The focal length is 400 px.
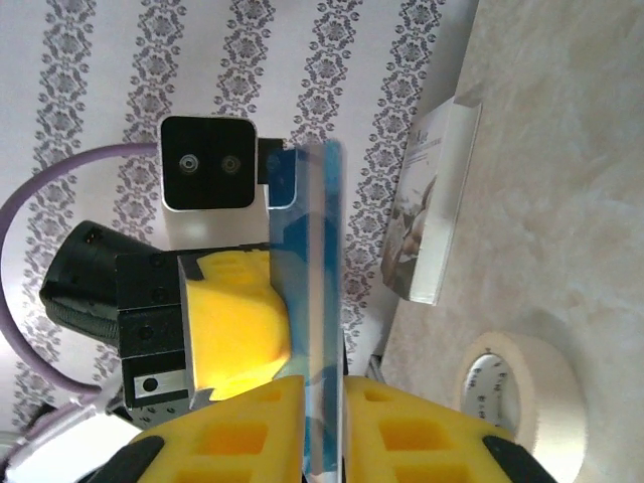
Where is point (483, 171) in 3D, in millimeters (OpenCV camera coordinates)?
(192, -88, 469)

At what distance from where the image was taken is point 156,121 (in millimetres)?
648

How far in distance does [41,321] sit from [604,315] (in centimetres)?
82.7

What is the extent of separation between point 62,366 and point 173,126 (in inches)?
29.37

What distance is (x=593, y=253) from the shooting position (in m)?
0.281

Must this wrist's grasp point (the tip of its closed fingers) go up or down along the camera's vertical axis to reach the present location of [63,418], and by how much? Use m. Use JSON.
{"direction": "down", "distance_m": 0.112}

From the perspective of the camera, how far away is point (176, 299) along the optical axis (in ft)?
0.557

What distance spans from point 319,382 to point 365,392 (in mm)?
13

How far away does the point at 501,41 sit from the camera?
19.29 inches

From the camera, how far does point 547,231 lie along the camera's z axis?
1.097 feet

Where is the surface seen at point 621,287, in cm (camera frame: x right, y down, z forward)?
(19.3, 2.7, 25.3)

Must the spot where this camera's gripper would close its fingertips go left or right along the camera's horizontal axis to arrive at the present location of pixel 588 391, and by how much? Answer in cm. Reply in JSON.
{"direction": "right", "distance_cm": 17.7}

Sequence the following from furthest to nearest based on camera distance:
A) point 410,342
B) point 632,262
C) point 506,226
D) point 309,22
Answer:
point 309,22 > point 410,342 > point 506,226 > point 632,262

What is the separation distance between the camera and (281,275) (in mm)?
113

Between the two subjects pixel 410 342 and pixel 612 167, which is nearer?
pixel 612 167

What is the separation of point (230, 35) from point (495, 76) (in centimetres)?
41.0

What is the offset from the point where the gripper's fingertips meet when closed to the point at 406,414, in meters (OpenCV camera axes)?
(0.014, -0.005, -0.022)

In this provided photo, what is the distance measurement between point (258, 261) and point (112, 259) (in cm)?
12.6

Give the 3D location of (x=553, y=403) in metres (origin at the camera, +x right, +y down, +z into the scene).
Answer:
(0.153, 0.104, 0.258)

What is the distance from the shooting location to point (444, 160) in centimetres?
50.7

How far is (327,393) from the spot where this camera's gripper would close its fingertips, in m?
0.006

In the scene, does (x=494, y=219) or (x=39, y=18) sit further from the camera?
(x=39, y=18)

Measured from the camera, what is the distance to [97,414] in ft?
0.991

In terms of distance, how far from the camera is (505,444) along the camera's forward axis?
2.41 inches

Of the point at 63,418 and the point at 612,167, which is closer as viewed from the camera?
the point at 612,167

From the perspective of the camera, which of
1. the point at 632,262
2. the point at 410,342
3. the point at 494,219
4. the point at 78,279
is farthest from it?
the point at 410,342

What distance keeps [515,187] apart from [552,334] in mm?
157
